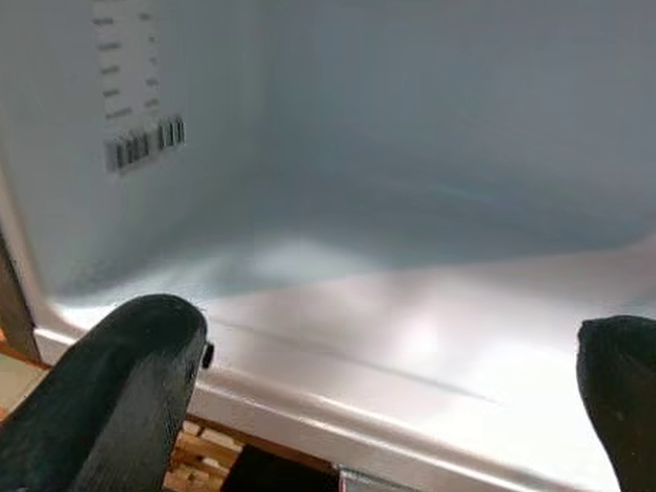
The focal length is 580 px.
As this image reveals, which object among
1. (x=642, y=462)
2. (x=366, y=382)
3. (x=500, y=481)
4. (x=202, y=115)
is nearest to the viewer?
(x=642, y=462)

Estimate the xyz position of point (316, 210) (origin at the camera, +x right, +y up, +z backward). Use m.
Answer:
(-0.007, 0.020, -0.340)

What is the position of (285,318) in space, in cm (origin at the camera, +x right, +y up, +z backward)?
(-2.0, -3.3, -26.5)

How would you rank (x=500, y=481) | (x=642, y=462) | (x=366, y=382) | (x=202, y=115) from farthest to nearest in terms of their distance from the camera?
1. (x=202, y=115)
2. (x=366, y=382)
3. (x=500, y=481)
4. (x=642, y=462)

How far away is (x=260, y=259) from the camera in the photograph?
0.30 m

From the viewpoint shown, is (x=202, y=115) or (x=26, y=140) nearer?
(x=26, y=140)

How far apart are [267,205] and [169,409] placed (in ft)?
0.87

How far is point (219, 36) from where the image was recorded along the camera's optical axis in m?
0.33

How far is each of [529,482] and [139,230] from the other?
219 millimetres

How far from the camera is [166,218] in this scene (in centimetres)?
31.7

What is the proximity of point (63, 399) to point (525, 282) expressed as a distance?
255mm

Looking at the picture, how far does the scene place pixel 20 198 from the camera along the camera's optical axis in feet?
0.79

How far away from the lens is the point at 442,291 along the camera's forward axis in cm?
28.0

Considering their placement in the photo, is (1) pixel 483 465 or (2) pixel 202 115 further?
(2) pixel 202 115

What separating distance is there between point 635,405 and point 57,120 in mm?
241

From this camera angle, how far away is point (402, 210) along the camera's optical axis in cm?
34.0

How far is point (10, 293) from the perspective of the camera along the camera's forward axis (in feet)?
0.84

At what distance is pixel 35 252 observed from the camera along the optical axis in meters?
0.25

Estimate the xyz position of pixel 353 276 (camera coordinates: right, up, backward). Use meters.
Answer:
(0.013, -0.016, -0.290)

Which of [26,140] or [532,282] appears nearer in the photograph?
[26,140]

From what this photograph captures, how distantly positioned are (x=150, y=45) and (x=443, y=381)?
209 millimetres

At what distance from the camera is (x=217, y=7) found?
324mm

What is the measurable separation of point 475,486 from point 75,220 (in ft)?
0.67
